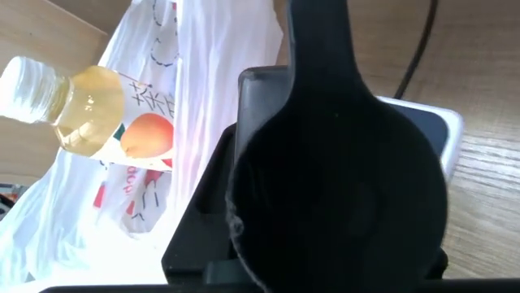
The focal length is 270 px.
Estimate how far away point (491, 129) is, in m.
0.17
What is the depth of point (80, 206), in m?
0.29
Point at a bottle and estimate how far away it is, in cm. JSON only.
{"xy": [106, 111], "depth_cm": 18.5}
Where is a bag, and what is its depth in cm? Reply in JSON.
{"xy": [87, 227], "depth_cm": 29.6}
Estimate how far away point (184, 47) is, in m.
0.20
